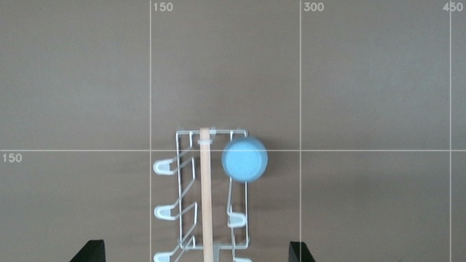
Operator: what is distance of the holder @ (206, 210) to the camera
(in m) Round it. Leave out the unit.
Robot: 0.43
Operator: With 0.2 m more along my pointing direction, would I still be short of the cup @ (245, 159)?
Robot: Yep.
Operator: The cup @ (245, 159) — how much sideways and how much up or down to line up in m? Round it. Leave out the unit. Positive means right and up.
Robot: [+0.05, +0.01]
